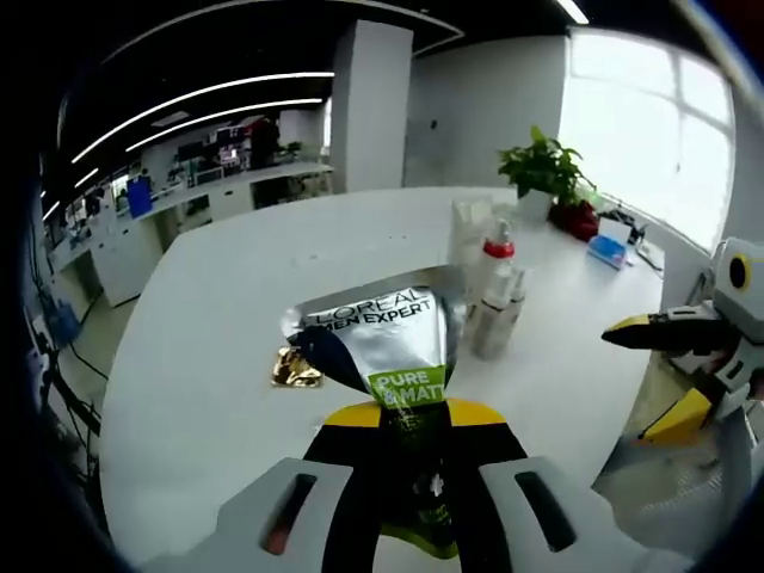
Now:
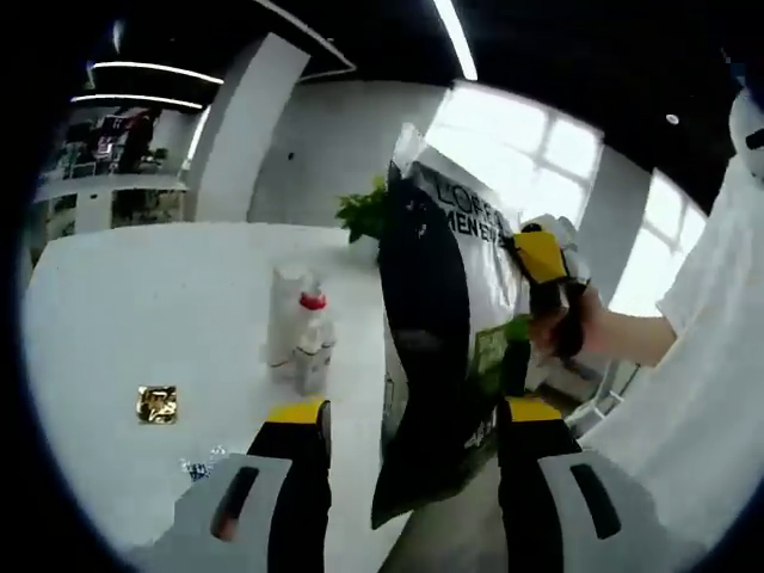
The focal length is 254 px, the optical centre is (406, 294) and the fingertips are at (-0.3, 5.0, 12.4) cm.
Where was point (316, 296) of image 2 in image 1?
[503, 243]
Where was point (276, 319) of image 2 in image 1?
[456, 269]
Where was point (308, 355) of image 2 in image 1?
[495, 310]
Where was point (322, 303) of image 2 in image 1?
[510, 251]
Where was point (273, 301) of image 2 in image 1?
[453, 248]
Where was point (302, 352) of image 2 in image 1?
[488, 307]
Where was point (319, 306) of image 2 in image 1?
[506, 254]
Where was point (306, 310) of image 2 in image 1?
[491, 259]
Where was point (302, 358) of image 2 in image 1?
[488, 314]
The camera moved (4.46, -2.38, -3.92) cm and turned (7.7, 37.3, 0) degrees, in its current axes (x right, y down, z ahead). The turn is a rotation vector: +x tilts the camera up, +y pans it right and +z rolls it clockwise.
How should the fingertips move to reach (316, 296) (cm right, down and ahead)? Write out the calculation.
Match in image 1: (503, 243)
Lens distortion: too large to triangulate
Depth by eye ≈ 33.9 cm
Right of the camera ≈ -12.6 cm
Down from the camera ≈ 0.3 cm
Offset = (right, down, depth) - fingertips = (-12.6, 0.3, 33.9) - (-0.3, 5.0, 12.4) = (-12.3, -4.7, 21.5) cm
Between the fingers? no
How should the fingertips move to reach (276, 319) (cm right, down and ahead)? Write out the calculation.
Match in image 1: (456, 269)
Lens distortion: too large to triangulate
Depth by eye ≈ 28.8 cm
Right of the camera ≈ -16.4 cm
Down from the camera ≈ 3.2 cm
Offset = (right, down, depth) - fingertips = (-16.4, 3.2, 28.8) - (-0.3, 5.0, 12.4) = (-16.1, -1.8, 16.4) cm
Between the fingers? no
